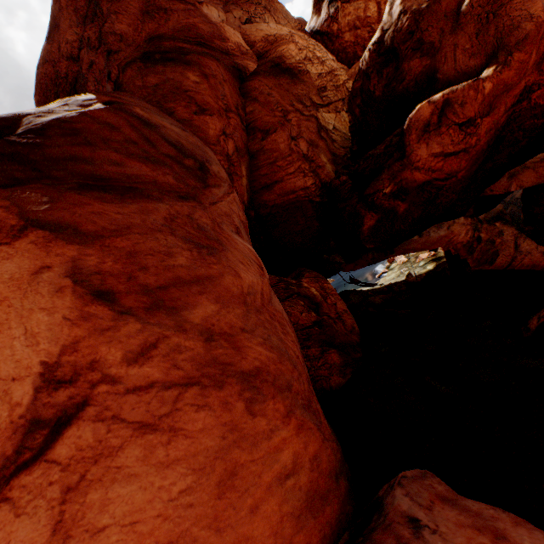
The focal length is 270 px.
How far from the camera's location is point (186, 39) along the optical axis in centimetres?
1702

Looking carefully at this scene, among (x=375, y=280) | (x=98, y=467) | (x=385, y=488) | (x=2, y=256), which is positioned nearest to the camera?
(x=98, y=467)

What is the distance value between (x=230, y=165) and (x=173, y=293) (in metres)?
12.2

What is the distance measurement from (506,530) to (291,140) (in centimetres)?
1915

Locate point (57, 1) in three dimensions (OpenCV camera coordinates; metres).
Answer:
(-16.47, -20.78, 20.88)

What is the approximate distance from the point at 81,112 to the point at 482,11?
1538cm

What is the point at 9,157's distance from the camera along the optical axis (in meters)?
7.62

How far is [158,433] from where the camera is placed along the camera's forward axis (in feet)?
18.5

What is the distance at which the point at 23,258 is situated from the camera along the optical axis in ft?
19.5

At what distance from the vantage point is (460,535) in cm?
541

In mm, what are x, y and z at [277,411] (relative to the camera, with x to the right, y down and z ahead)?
(137, 3472, 6754)

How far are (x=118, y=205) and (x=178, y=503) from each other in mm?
7212

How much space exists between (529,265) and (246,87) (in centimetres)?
1989

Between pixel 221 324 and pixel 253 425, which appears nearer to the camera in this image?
pixel 253 425

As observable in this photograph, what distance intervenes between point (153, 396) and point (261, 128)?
1718cm

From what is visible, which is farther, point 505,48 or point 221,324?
point 505,48

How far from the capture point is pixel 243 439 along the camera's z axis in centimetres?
612

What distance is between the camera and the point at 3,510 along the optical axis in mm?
4617

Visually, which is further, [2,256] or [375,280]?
[375,280]

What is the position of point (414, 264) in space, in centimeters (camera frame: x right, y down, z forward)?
(2401, -122, 4588)

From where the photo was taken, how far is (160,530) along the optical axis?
507cm

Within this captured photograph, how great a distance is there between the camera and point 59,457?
5059mm

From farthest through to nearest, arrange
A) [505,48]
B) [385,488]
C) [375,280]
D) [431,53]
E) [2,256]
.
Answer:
[375,280], [431,53], [505,48], [385,488], [2,256]
